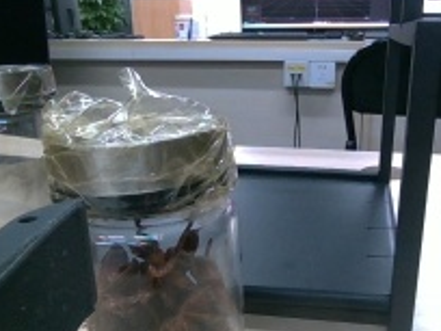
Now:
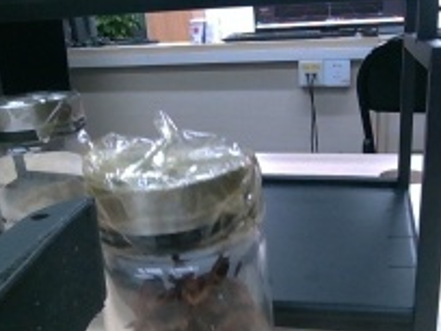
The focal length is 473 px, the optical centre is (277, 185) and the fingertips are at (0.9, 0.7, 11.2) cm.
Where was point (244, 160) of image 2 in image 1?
[215, 123]
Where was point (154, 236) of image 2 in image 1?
[115, 198]
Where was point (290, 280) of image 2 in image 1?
[264, 266]
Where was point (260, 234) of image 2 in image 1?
[231, 209]
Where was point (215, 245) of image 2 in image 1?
[180, 211]
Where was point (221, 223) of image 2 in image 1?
[188, 187]
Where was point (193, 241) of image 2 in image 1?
[157, 205]
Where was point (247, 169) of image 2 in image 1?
[219, 133]
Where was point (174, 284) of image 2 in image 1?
[137, 256]
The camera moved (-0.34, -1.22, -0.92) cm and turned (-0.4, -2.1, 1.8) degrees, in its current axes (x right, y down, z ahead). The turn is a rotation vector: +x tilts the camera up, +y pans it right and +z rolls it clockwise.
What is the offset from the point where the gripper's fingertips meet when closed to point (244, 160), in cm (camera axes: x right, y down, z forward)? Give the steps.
Match in image 1: (215, 123)
Lens distortion: small
Corrected for the turn = (215, 123) rotated by (0.4, 2.1, -1.8) degrees = (231, 122)
Disparity in y = 122 - 160 = -38 px
Pixels from centre = 122 - 185 = -63 px
Depth = (focal length · move down - pixels from centre · move ahead) / disparity = (473 · (-1.22) - (-63) · (-0.92)) / (-38) = (-577.06 - 57.96) / (-38) = -635.02 / (-38) = 16.7 cm
Right of the camera = (x - centre x) · depth / focal length = (244 - 277) · 16.7 / 473 = -1.2 cm
Down from the camera = (y - centre y) · depth / focal length = (160 - 185) · 16.7 / 473 = -0.9 cm
From the fingertips = (right, down, depth) - fingertips = (-1.2, -0.9, 16.7) - (0.9, 0.7, 11.2) = (-2.1, -1.6, 5.5) cm
Would the fingertips close on that exact spot? no
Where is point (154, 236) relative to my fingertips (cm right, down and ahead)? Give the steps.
Match in image 1: (115, 198)
Lens distortion: small
Corrected for the turn = (115, 198) rotated by (0.4, 2.1, -1.8) degrees = (135, 199)
Disparity in y = 199 - 236 = -37 px
Pixels from centre = 199 - 185 = 14 px
Depth = (focal length · move down - pixels from centre · move ahead) / disparity = (473 · (-1.22) - 14 · (-0.92)) / (-37) = (-577.06 - (-12.88)) / (-37) = -564.18 / (-37) = 15.2 cm
Right of the camera = (x - centre x) · depth / focal length = (154 - 277) · 15.2 / 473 = -4.0 cm
Down from the camera = (y - centre y) · depth / focal length = (236 - 185) · 15.2 / 473 = 1.6 cm
From the fingertips = (right, down, depth) - fingertips = (-4.0, 1.6, 15.2) - (0.9, 0.7, 11.2) = (-4.9, 0.9, 4.0) cm
Would the fingertips close on that exact spot? no
